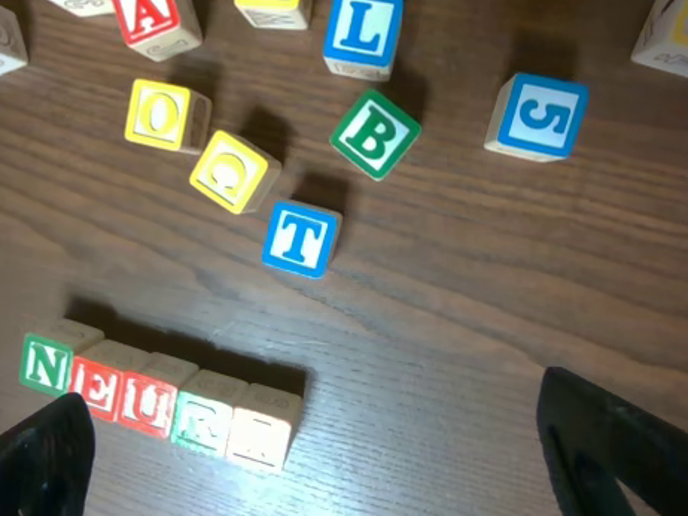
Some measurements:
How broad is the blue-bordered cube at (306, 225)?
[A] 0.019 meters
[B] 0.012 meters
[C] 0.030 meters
[C]

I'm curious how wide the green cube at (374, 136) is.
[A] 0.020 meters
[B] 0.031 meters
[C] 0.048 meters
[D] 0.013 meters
[B]

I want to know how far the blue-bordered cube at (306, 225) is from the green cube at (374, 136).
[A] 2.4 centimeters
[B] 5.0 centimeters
[B]

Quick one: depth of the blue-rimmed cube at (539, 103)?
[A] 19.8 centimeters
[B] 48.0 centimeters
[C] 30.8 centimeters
[A]

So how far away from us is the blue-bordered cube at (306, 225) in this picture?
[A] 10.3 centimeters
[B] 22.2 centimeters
[B]

